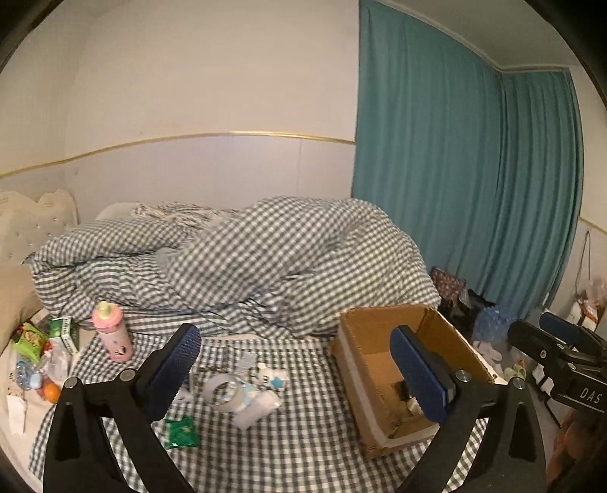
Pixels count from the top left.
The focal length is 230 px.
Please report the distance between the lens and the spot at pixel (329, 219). 59.4 cm
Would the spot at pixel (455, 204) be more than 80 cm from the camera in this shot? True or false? true
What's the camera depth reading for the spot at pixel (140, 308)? 51.3 cm
